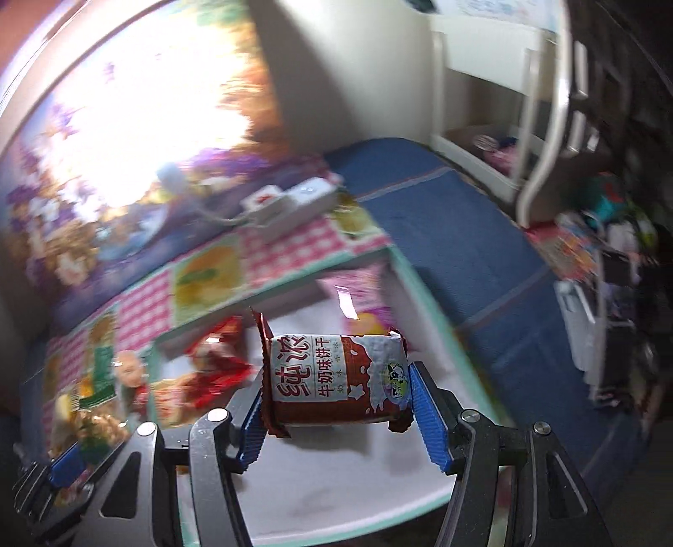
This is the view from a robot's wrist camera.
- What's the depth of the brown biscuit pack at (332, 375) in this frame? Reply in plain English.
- 9.9 centimetres or so.
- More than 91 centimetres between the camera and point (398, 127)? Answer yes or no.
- No.
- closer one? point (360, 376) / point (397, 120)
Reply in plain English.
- Point (360, 376) is the nearer one.
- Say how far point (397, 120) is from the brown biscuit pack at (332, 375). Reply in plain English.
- roughly 51.5 centimetres
